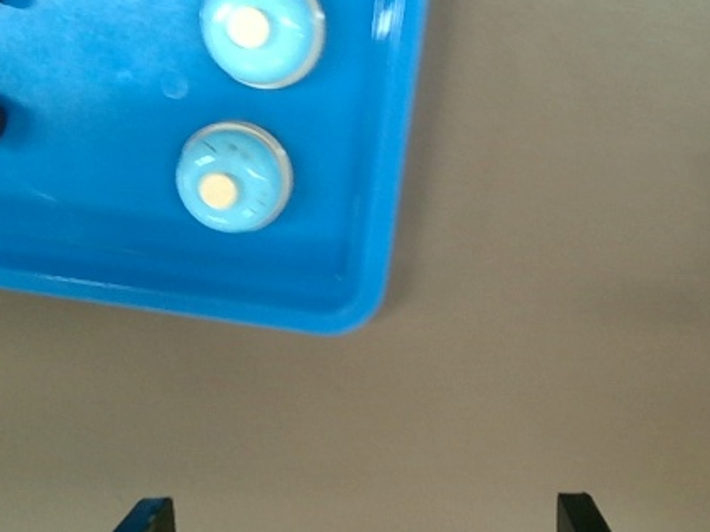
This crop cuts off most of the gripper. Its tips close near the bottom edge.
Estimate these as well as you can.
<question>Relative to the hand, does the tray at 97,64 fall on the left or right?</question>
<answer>left</answer>
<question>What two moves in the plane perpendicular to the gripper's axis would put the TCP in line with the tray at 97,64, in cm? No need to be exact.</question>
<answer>left 17 / up 15</answer>
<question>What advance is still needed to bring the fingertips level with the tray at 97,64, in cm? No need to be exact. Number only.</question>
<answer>23</answer>
